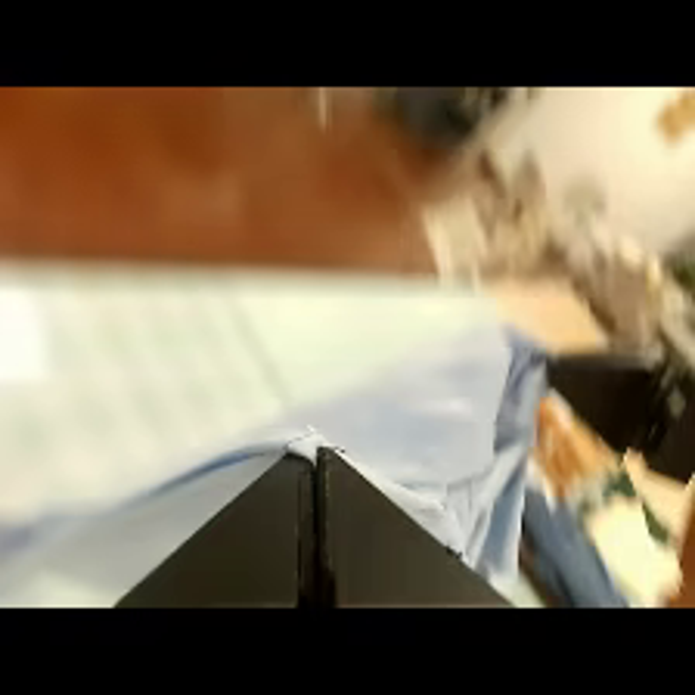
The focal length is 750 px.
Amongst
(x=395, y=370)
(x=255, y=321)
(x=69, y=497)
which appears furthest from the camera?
(x=395, y=370)

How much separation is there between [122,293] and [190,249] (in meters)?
0.214

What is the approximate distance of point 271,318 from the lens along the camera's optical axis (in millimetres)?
1096

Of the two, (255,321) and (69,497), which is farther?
(255,321)

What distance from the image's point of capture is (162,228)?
1.032 m

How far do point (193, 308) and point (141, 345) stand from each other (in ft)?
0.447

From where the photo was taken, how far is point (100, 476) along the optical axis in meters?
0.699

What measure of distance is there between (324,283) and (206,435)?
53.7 cm

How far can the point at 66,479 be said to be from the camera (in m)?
0.670

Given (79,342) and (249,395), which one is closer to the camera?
(79,342)

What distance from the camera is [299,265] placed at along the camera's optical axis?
4.208ft

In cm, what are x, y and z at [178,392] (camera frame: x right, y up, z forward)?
(-16.4, -3.7, 84.3)

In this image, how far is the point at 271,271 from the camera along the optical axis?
119.1 centimetres

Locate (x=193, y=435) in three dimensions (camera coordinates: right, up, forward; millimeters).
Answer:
(-143, -84, 822)

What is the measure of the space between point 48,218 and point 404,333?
0.750 meters

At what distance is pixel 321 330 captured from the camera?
3.912 ft

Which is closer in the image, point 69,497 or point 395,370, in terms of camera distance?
point 69,497

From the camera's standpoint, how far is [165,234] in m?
1.029

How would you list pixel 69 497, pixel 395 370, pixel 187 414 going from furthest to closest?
pixel 395 370 → pixel 187 414 → pixel 69 497

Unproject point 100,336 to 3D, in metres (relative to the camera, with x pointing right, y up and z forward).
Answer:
(-0.237, 0.025, 0.793)

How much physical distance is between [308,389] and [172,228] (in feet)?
0.978

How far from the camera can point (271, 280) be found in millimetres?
1169

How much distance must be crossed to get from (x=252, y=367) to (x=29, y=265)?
1.030 feet
